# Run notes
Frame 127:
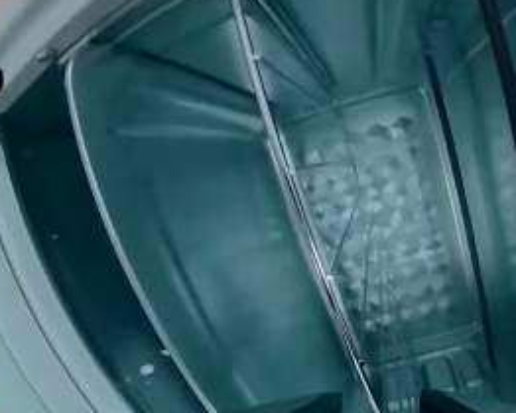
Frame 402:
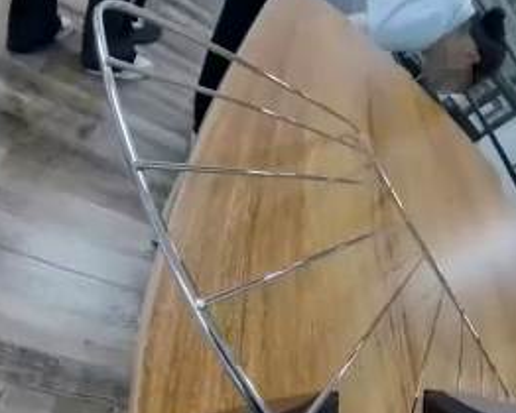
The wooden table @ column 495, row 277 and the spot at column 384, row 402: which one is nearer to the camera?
the spot at column 384, row 402
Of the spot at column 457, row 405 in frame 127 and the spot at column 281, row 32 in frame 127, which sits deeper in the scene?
the spot at column 281, row 32 in frame 127
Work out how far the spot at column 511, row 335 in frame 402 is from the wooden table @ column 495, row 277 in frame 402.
7.6 cm
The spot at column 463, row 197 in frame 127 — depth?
21.1 cm
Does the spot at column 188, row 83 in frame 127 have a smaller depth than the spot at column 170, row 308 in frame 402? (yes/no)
no
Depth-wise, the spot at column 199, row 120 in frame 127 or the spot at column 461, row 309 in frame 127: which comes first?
the spot at column 199, row 120 in frame 127
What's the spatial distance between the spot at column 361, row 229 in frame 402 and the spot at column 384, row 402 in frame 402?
11.2 cm
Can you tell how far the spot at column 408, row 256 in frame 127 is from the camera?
29.1 cm
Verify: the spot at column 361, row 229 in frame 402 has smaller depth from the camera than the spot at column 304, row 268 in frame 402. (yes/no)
no
